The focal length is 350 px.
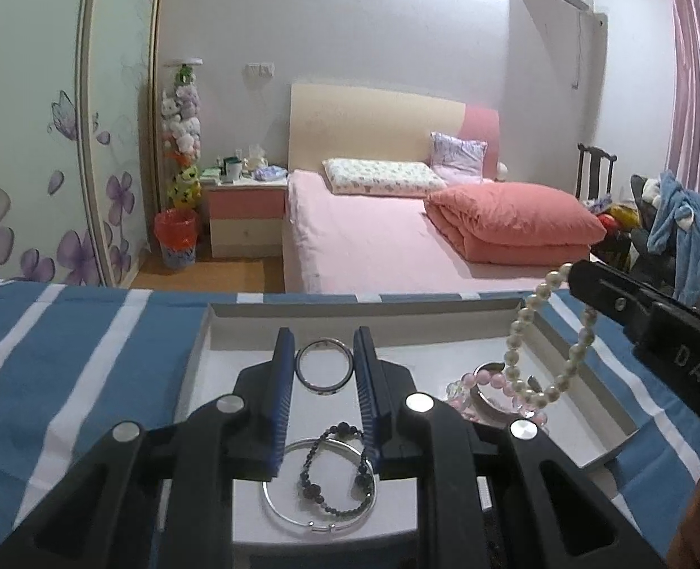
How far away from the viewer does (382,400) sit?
0.084 meters

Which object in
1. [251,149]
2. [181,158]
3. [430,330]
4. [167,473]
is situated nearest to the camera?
[167,473]

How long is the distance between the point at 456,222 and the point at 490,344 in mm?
1112

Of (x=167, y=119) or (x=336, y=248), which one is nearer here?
(x=336, y=248)

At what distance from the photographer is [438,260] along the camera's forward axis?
1221mm

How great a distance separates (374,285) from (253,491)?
2.883 ft

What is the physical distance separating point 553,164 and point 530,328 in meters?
2.817

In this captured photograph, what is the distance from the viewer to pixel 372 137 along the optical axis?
79.98 inches

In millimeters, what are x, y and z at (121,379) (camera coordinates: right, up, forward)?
(-185, -83, 232)

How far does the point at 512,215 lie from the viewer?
115.2 cm

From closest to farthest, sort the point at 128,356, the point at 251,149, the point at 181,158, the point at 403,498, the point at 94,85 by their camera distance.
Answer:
the point at 403,498 < the point at 128,356 < the point at 94,85 < the point at 181,158 < the point at 251,149

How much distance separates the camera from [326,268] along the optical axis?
1.098 meters

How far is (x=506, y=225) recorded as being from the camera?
1.134 m

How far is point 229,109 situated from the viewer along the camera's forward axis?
183.2cm

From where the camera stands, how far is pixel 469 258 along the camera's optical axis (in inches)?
48.48

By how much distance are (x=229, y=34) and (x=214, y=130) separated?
63.8 cm

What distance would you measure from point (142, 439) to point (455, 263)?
123.7cm

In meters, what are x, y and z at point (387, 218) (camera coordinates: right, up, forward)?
(0.171, 0.294, 1.521)

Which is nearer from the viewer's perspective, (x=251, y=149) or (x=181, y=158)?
(x=181, y=158)

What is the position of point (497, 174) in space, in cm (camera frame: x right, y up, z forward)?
(108.9, 77.3, 226.9)

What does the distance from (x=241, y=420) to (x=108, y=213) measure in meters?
1.702

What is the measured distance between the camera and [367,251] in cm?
122.1

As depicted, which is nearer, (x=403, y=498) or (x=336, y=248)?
(x=403, y=498)
